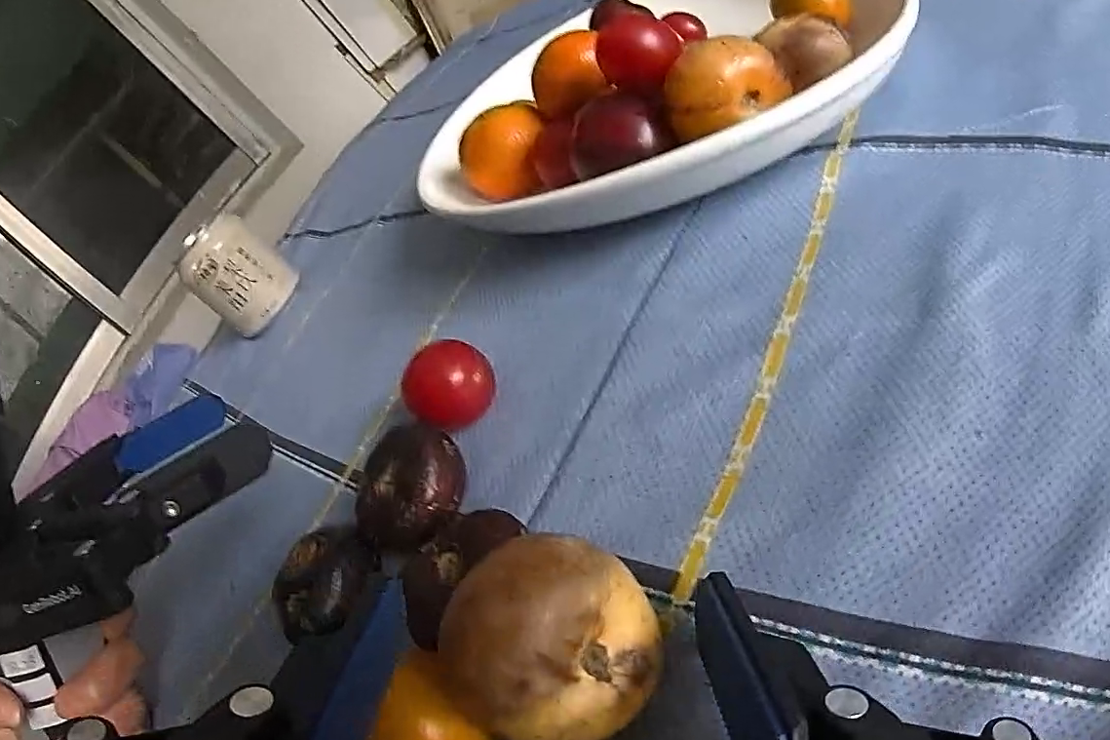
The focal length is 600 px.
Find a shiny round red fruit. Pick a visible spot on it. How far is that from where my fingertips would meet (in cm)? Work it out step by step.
Where the fingertips would meet: pixel (557, 598), depth ≈ 12.9 cm
Shiny round red fruit: pixel (448, 381), depth ≈ 19.2 cm
Forward = object depth − fingertip depth = 19.2 − 12.9 = 6.3 cm
Right of the fingertips ≈ -3.5 cm
Down from the fingertips ≈ -5.3 cm
Distance = √(forward² + right² + down²) = √(6.3² + (-3.5)² + (-5.3)²) = 8.9 cm
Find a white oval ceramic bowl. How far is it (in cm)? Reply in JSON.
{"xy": [646, 197], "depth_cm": 18.2}
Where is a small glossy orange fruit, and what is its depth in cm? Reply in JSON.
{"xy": [422, 727], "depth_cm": 11.3}
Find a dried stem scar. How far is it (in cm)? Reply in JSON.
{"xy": [606, 660], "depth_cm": 10.7}
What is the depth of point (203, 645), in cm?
23.0
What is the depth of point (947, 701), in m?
0.09
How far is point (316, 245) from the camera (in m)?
0.45
